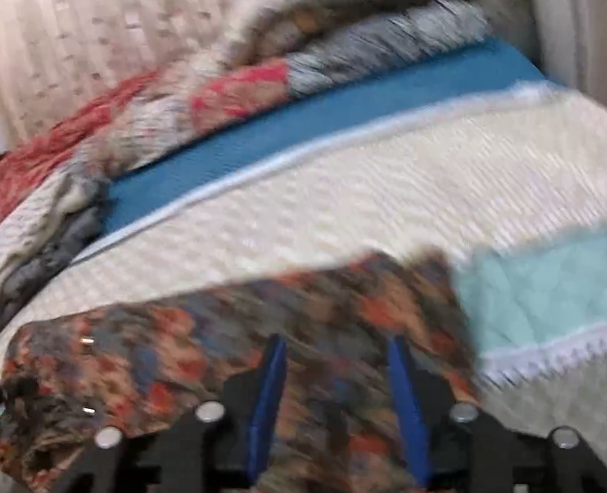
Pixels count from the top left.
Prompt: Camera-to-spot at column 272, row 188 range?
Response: 465mm

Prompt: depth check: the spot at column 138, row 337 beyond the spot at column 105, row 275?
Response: No

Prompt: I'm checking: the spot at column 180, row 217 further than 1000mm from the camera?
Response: No

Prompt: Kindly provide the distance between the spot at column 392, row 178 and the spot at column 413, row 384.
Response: 311mm

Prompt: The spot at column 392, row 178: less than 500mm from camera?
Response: Yes

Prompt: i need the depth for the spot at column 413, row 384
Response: 88mm

